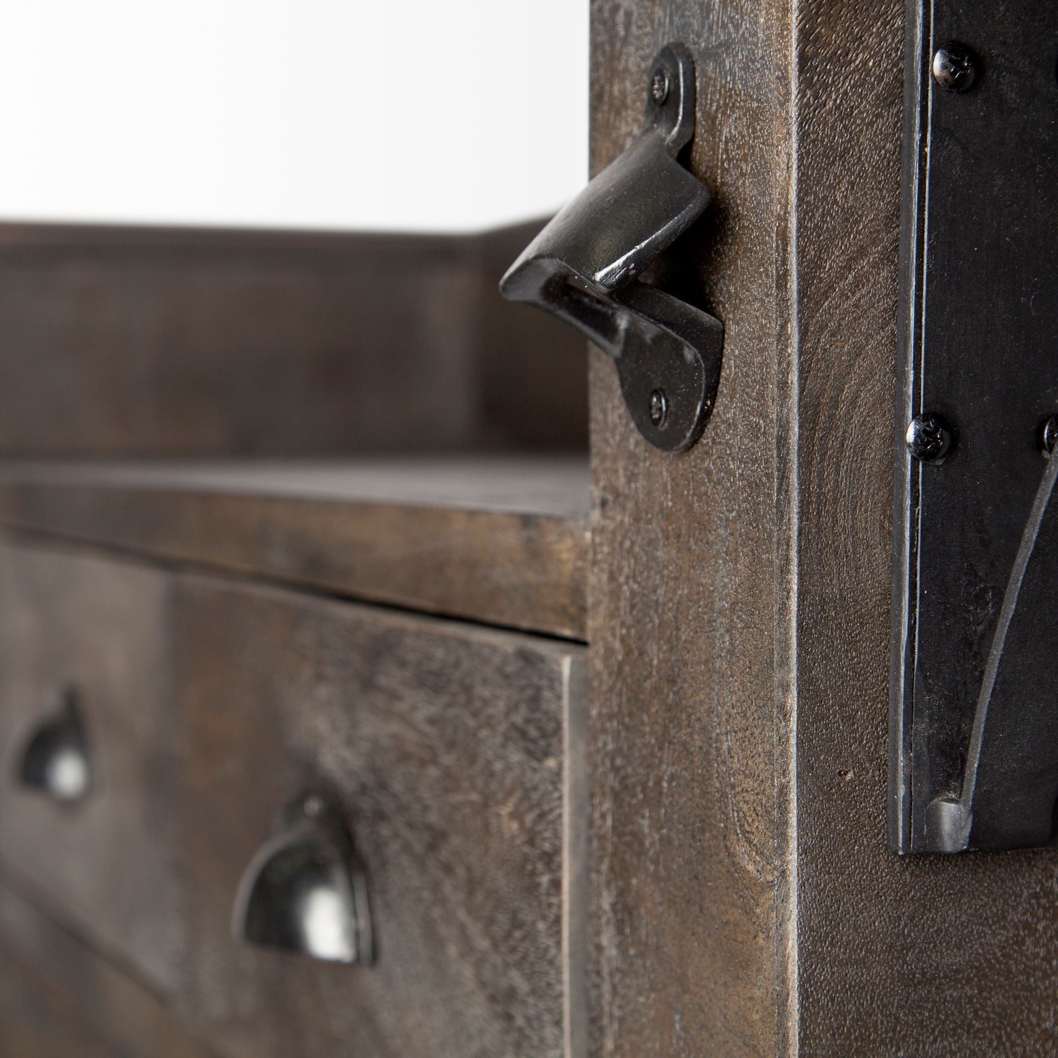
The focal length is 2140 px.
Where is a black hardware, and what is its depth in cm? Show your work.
Position in the image: (617, 264)
Edge pixels: (655, 444), (658, 54)
Size in pixels = √((658 − 655)² + (444 − 54)²) = 390 px
Physical size ≈ 8.2 cm
Depth = focal length × physical size ÷ size in pixels = 2140 × 8.2 ÷ 390 = 45.0 cm
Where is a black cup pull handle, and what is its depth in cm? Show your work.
Position in the image: (308, 889)
Edge pixels: (300, 798), (314, 956)
Size in pixels = √((314 − 300)² + (956 − 798)²) = 159 px
Physical size ≈ 4.4 cm
Depth = focal length × physical size ÷ size in pixels = 2140 × 4.4 ÷ 159 = 59.2 cm
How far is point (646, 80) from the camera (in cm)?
46.7
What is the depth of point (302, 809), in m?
0.62
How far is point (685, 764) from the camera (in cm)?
46.1
